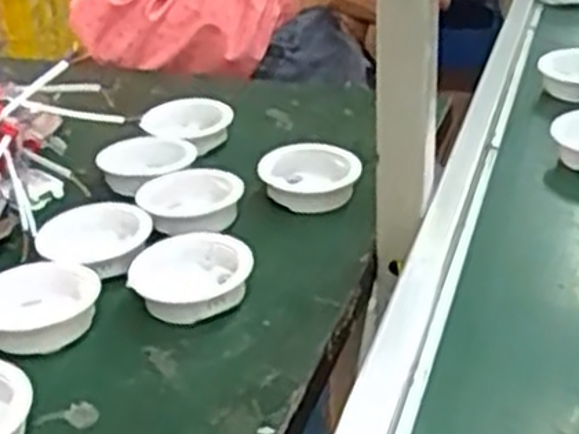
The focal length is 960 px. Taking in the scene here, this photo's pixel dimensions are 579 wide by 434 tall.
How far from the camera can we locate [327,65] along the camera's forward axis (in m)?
1.231

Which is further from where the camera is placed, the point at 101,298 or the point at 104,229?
the point at 104,229

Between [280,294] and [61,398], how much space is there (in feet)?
0.493

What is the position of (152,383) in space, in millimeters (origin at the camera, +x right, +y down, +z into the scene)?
(-76, 92, 538)

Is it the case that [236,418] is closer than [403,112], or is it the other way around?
[236,418]

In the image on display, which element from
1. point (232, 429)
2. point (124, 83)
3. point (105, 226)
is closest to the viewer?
point (232, 429)

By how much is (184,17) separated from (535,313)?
608 millimetres

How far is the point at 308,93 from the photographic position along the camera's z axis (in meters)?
0.913

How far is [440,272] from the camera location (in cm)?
58.7

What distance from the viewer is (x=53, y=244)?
683mm

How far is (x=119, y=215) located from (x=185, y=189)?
0.057 metres

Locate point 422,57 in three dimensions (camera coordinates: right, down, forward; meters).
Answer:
(0.080, -0.097, 0.576)

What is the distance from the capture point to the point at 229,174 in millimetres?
713

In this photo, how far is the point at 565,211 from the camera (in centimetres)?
66.3

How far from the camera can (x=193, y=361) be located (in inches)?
21.72

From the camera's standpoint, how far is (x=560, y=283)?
56.8 cm

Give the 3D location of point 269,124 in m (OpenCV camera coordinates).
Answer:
(-0.018, -0.085, 0.877)

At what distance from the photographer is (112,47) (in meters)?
1.052

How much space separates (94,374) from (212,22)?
1.887ft

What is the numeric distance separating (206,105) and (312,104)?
11.6 centimetres

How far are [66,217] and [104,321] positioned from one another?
0.389 ft

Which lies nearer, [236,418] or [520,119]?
[236,418]

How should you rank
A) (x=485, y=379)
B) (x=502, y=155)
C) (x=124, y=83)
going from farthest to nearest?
(x=124, y=83)
(x=502, y=155)
(x=485, y=379)
